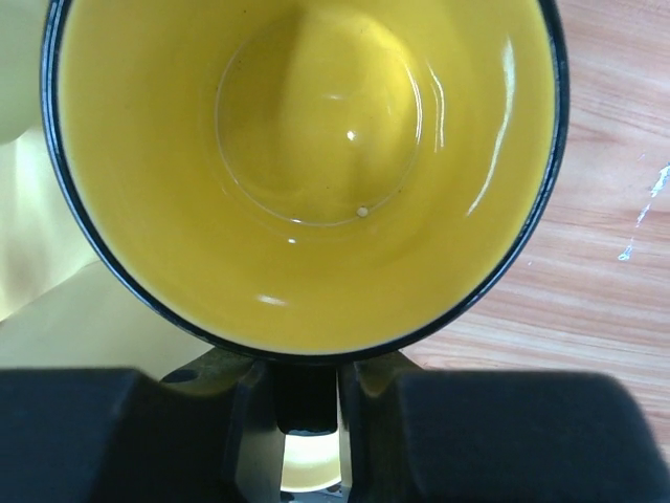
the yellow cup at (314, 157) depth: 132 millimetres
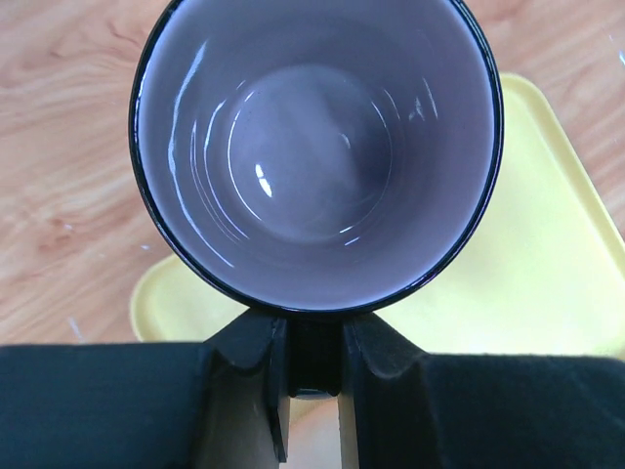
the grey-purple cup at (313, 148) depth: 128 millimetres
